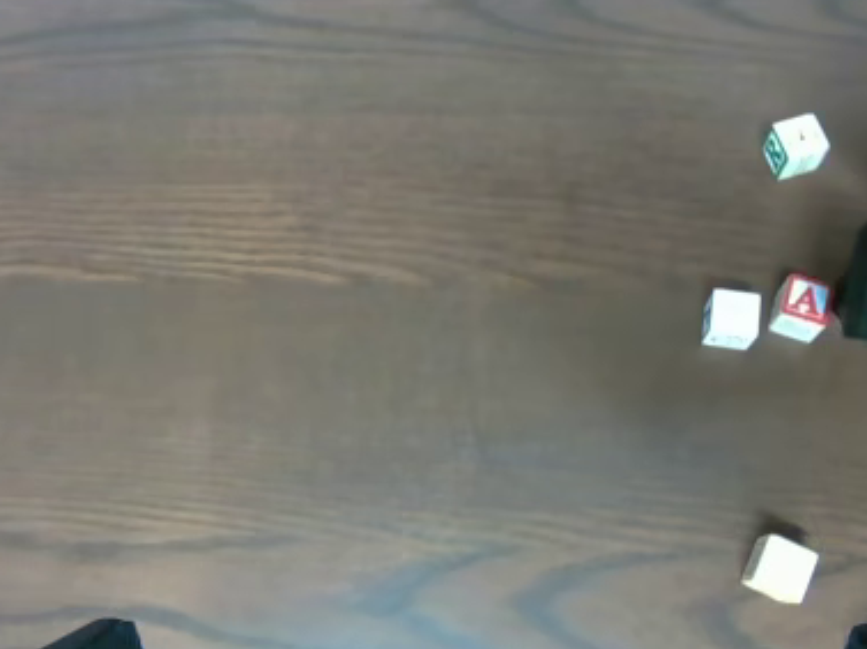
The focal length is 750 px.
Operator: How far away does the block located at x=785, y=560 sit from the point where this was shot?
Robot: 17.1 inches
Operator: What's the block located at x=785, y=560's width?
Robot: 1.4 inches
